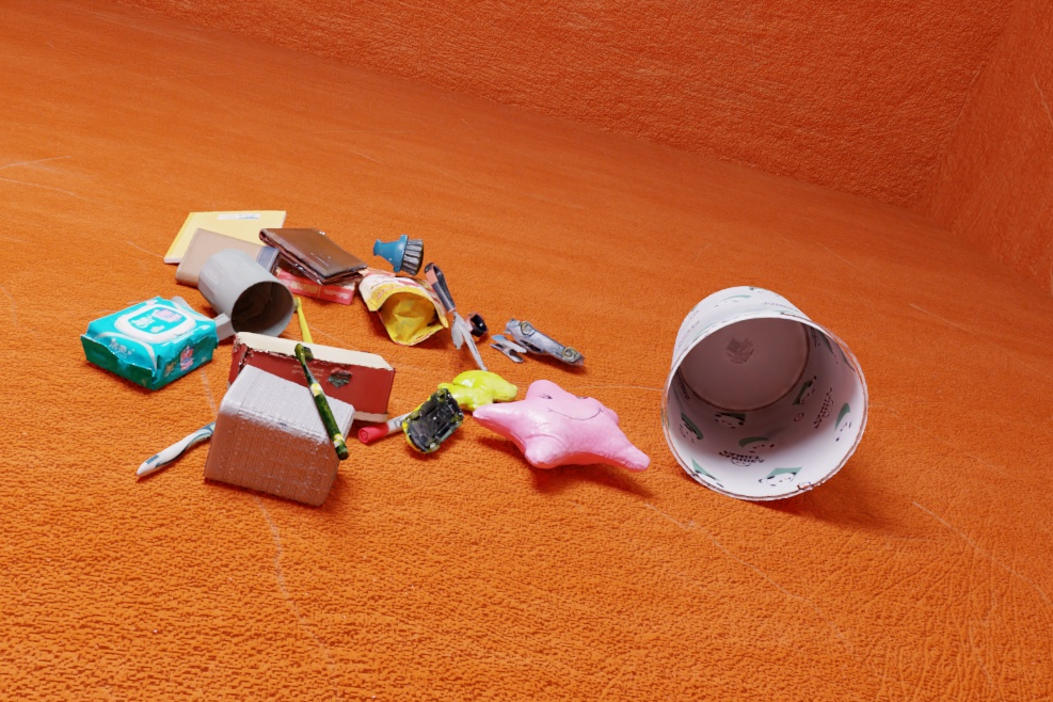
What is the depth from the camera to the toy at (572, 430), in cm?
112.0
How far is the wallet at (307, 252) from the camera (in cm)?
134.6
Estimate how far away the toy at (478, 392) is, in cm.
119.2
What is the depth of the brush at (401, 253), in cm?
139.9
